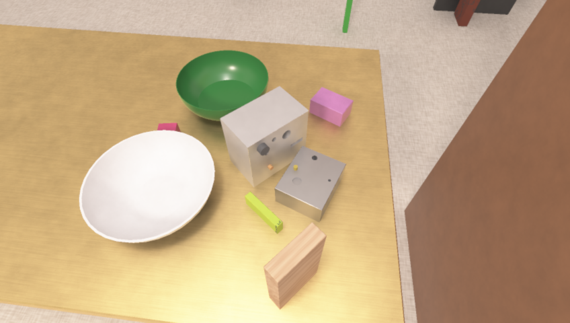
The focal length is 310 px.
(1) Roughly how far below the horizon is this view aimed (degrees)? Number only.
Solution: 54
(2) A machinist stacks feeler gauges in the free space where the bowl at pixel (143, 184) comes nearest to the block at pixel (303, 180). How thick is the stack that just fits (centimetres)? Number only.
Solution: 9.1
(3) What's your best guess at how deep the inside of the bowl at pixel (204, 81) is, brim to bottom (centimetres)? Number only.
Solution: 5.3
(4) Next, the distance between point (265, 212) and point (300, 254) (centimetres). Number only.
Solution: 15.5
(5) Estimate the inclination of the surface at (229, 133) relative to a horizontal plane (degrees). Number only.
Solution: 89
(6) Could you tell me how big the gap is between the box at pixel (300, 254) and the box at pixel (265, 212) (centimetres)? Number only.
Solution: 5.9
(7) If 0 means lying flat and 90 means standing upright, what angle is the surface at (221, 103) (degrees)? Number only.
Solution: 0
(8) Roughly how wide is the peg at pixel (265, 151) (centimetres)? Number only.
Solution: 1.6
